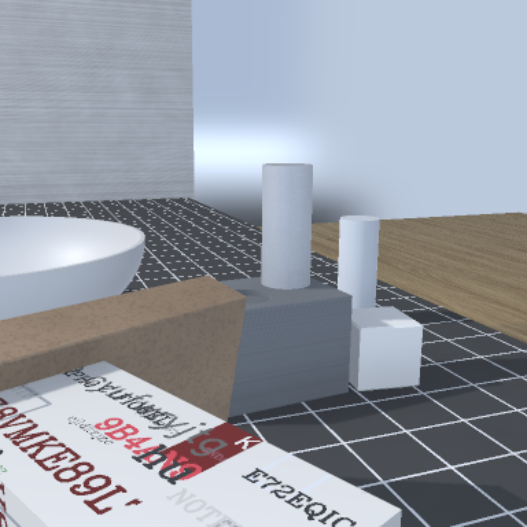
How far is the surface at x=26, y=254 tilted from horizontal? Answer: 53 degrees
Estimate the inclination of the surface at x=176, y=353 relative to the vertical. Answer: 11 degrees
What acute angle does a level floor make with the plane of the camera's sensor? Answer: 77 degrees
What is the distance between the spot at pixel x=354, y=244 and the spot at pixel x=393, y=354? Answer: 117mm
